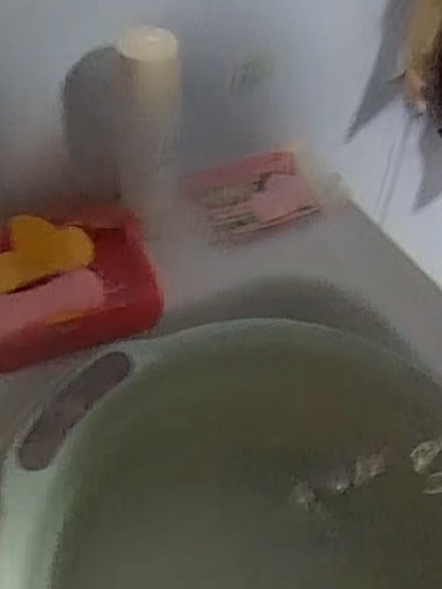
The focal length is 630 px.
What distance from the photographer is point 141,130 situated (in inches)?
19.84

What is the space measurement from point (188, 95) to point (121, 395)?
243 millimetres

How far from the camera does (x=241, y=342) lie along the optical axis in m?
0.402

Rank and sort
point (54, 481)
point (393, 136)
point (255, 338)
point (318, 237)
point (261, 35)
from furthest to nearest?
point (393, 136), point (318, 237), point (261, 35), point (255, 338), point (54, 481)

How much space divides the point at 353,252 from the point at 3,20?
0.308 meters

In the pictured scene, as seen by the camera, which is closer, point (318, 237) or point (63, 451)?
point (63, 451)

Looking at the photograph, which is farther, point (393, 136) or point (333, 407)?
point (393, 136)

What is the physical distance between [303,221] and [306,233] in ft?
0.035

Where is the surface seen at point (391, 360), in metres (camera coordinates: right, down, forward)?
(0.112, 0.043, 0.414)

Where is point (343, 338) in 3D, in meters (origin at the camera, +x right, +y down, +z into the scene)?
(0.080, 0.028, 0.411)

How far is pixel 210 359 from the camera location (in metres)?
0.403

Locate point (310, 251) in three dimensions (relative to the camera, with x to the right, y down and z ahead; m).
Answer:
(0.073, -0.035, 0.517)

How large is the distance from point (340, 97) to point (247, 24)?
0.546 ft

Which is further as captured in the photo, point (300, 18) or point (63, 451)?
point (300, 18)

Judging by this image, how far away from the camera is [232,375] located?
0.411m

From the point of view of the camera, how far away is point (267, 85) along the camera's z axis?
51.8cm

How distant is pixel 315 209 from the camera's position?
0.531 meters

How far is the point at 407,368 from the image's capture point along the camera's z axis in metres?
0.416

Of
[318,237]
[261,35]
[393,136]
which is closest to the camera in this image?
[261,35]

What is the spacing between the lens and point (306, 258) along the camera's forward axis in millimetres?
513

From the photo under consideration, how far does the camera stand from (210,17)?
0.415 meters

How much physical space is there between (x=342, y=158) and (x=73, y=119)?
0.283 m

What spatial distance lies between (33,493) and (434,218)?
1.912 ft
